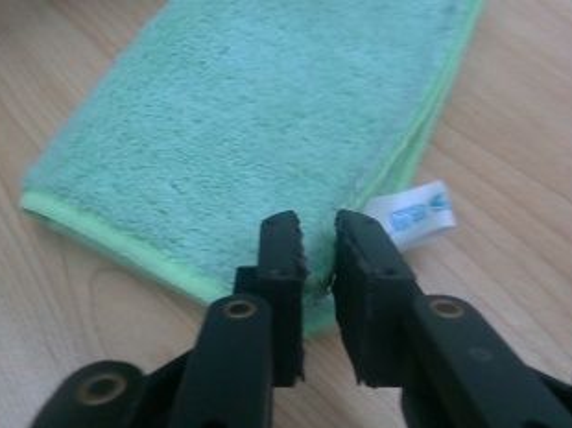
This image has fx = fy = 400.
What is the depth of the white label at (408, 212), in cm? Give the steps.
Physical size ≈ 1.3 cm
Edges: (402, 193), (417, 242)
Size in the image = √((417 - 402)² + (242 - 193)²) = 51 px
Distance = focal length × physical size / size in the image = 400 × 1.3 / 51 = 10.2 cm
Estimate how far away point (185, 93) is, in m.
0.150
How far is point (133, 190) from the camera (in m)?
0.121
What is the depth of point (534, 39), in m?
0.172
